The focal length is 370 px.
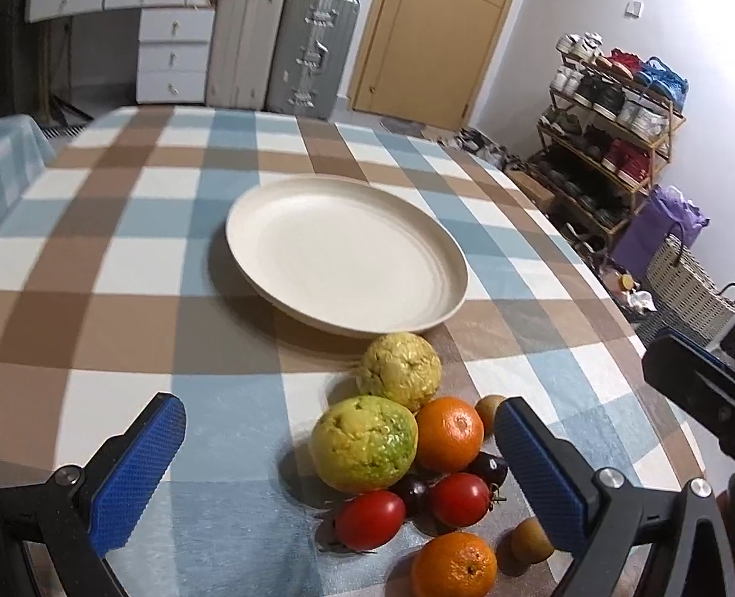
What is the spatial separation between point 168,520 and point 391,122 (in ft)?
8.242

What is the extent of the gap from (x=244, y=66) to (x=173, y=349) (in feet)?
5.589

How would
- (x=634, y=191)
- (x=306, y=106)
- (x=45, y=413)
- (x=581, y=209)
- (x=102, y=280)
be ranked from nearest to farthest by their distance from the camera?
(x=45, y=413), (x=102, y=280), (x=634, y=191), (x=581, y=209), (x=306, y=106)

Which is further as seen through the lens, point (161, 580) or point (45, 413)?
point (45, 413)

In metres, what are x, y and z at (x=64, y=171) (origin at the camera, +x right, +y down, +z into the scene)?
(-0.332, -0.139, 0.291)

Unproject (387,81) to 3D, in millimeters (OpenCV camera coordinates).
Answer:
(153, -1429, 2169)

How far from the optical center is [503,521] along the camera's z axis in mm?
181

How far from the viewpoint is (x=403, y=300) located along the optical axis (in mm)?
291

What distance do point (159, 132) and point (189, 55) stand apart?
53.47 inches

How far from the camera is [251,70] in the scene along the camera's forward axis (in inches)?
56.77

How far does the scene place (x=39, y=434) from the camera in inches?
5.14

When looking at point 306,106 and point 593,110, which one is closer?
point 593,110

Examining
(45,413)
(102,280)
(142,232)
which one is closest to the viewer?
(45,413)

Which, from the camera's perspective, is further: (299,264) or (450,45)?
(450,45)

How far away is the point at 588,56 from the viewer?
1.256 meters

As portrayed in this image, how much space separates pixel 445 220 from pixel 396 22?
2.175m

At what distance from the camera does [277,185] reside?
0.321 m

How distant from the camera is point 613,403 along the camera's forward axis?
0.280 meters

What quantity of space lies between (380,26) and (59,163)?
7.293ft

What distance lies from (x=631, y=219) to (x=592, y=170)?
1.176ft

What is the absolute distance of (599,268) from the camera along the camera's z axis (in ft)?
2.981

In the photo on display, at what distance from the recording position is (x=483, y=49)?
2118 millimetres

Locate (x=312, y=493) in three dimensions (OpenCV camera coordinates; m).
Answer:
(-0.026, 0.099, 0.169)
